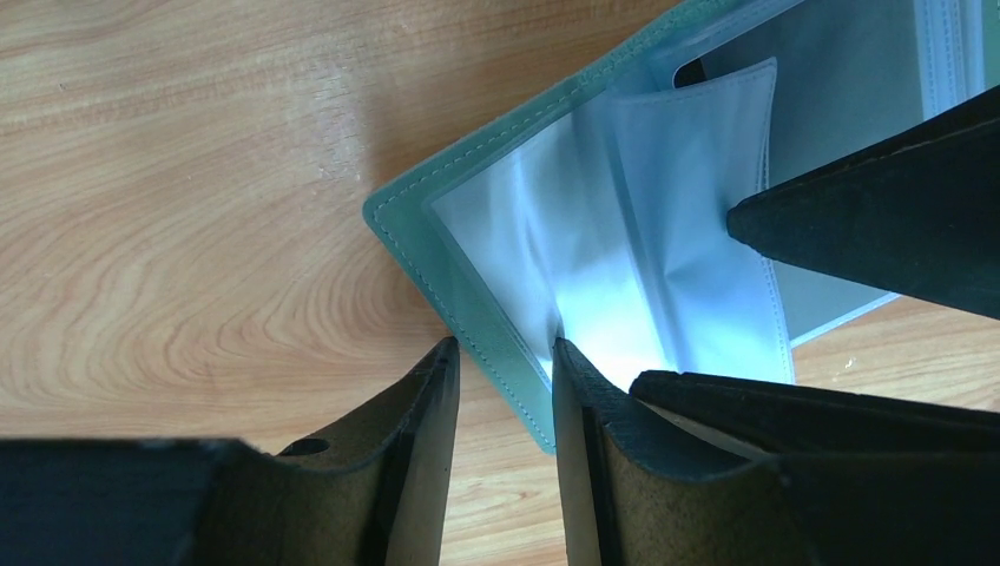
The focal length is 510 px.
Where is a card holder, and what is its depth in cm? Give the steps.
Location: (515, 226)
Edge pixels: (472, 353), (952, 58)
Apparent size = √((952 - 472)² + (353 - 58)²) = 563 px
Actual size ≈ 13.7 cm
Distance from the camera = focal length · actual size / apparent size = 510 · 13.7 / 563 = 12.4 cm
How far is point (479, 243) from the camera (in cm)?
12.8
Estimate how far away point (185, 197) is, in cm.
12.4
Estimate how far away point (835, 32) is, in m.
0.11
